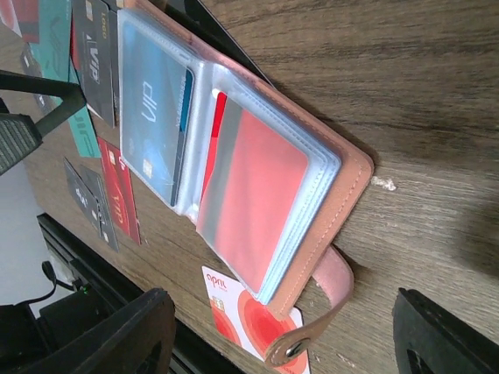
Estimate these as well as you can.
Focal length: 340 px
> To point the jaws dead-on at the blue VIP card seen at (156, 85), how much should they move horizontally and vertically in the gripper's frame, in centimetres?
left: 6.2 centimetres and up: 4.6 centimetres
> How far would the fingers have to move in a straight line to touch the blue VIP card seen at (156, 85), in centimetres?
around 12.4 centimetres
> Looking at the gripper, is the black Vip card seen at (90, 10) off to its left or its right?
left
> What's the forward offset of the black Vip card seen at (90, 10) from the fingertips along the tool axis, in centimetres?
around 17.4 centimetres
